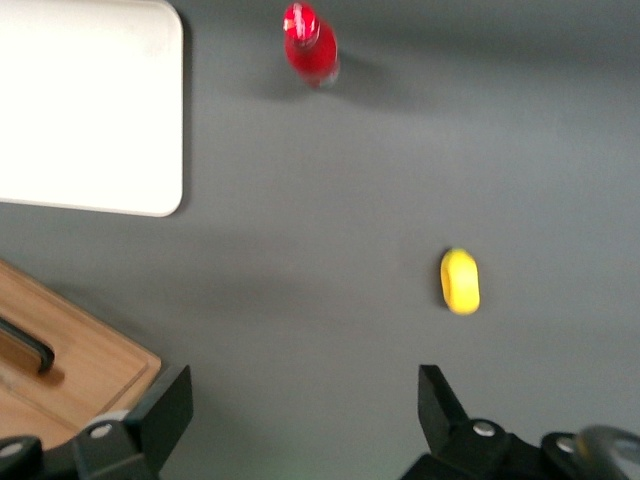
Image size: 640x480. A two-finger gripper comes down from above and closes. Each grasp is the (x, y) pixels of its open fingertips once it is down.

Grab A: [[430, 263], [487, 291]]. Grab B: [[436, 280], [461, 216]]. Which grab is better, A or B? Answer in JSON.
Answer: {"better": "A", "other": "slips"}

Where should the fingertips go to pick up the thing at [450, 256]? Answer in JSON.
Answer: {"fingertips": [[435, 282], [480, 277]]}

